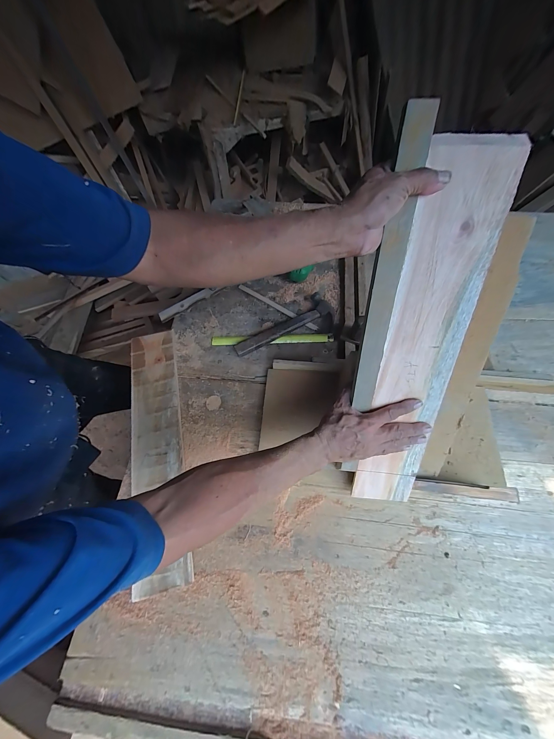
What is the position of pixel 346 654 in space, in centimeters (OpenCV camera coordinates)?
(11.1, 45.9, 40.3)

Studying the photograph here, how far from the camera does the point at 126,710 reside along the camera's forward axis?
39.1 centimetres

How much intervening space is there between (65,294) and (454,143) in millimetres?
1786

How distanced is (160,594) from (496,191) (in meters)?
0.750

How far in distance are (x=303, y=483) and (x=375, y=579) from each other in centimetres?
19.4

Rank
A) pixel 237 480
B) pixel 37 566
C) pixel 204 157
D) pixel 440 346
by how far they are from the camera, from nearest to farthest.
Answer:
pixel 37 566 < pixel 237 480 < pixel 440 346 < pixel 204 157

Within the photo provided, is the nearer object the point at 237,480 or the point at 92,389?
the point at 237,480

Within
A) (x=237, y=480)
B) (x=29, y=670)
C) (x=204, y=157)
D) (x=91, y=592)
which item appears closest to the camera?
(x=91, y=592)

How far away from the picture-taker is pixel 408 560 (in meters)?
0.448

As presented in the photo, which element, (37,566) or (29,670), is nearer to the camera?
(37,566)

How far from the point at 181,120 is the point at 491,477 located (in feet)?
6.929

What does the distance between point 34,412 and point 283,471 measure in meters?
0.292

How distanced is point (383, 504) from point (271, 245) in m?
0.493

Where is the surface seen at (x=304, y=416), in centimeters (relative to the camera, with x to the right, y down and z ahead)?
(5.7, 9.8, 52.2)

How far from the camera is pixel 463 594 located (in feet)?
1.409

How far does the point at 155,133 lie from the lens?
153.9cm

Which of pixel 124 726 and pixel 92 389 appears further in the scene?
pixel 92 389

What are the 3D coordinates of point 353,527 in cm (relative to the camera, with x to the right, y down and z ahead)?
(14.4, 29.6, 46.8)

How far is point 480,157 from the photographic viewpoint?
0.259m

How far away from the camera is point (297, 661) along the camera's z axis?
40.1 cm

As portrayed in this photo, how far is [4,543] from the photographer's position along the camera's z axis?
18.1cm

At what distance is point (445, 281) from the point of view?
312 millimetres

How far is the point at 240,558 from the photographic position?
1.489 feet
